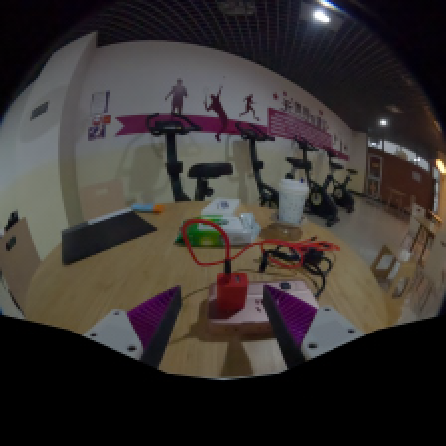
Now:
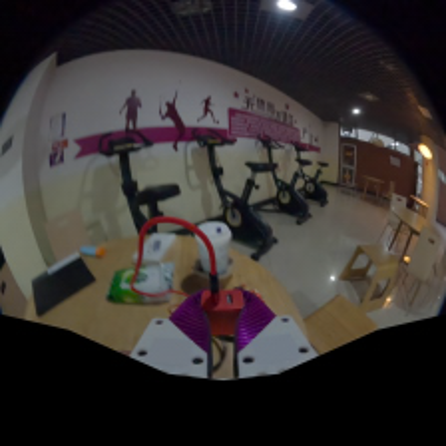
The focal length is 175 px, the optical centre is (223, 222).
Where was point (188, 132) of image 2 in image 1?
[231, 125]
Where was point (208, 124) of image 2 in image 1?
[249, 120]
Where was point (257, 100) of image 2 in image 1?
[294, 103]
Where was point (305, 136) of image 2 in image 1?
[336, 143]
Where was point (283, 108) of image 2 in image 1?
[317, 114]
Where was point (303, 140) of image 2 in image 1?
[334, 147]
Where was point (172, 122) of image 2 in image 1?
[216, 114]
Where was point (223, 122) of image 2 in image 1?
[263, 120]
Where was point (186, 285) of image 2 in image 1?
[264, 234]
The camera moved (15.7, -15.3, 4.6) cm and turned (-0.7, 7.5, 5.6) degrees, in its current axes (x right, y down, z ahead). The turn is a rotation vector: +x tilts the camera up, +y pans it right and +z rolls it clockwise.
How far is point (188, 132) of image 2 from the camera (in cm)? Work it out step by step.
Same point in image 1: (231, 125)
Lens distortion: too large to triangulate
Estimated depth ~ 206.0 cm
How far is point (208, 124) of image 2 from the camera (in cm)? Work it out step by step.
Same point in image 1: (249, 120)
Lens distortion: too large to triangulate
Estimated depth ~ 220.8 cm
